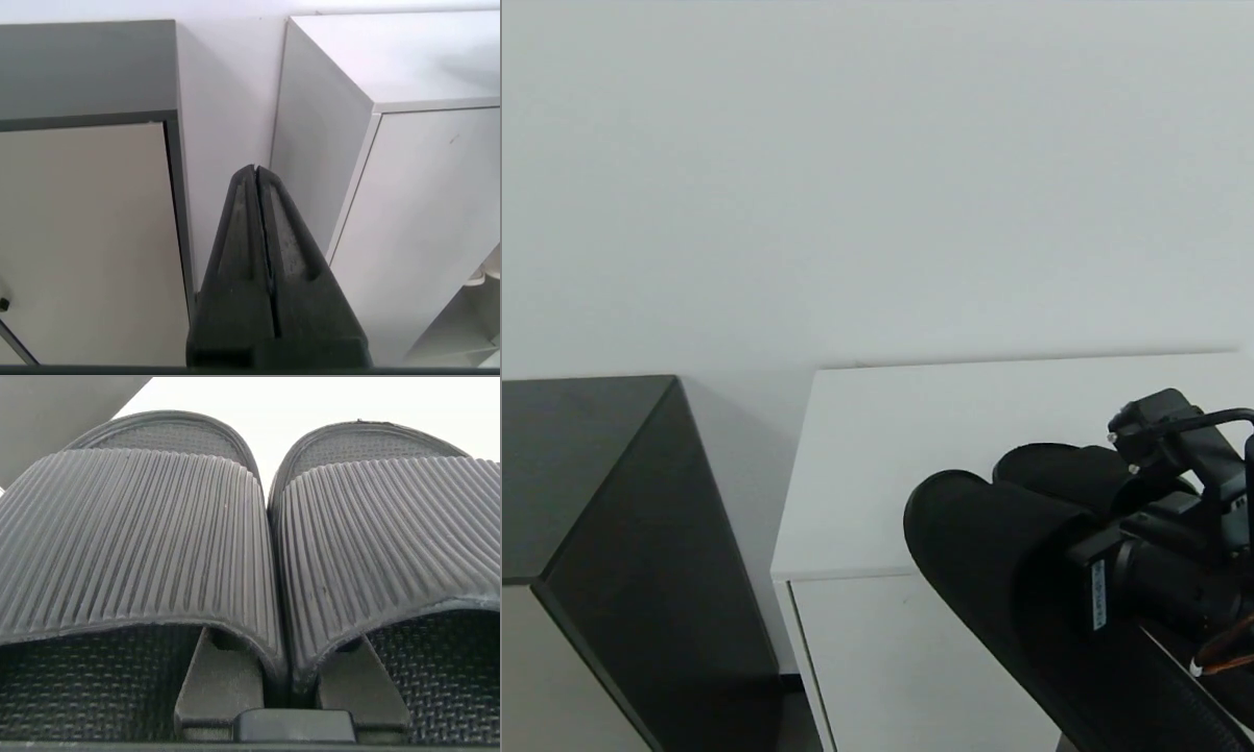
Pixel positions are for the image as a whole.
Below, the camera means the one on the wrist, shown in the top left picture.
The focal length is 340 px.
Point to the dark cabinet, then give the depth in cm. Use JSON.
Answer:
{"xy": [32, 62], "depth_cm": 33.1}

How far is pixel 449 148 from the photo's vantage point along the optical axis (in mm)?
332

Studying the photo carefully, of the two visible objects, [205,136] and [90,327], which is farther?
[205,136]

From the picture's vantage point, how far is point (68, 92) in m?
0.28

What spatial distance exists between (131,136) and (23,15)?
0.33m

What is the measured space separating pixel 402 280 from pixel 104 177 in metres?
0.42

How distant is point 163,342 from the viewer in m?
0.50

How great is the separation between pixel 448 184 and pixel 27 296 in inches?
19.12

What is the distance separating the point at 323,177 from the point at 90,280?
0.30 m

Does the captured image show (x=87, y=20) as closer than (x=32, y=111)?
No

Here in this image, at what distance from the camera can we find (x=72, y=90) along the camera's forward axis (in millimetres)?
283

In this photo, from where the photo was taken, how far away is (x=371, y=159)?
32.5 cm

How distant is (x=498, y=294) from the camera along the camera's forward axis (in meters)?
0.78

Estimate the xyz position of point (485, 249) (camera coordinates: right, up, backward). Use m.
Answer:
(0.320, -0.085, -0.486)

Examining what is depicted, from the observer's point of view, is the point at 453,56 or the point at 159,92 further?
the point at 453,56

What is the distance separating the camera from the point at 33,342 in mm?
454

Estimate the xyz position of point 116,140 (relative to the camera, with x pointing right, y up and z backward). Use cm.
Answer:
(-10.6, 3.7, -26.4)

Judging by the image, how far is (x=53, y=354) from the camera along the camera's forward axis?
47.9cm
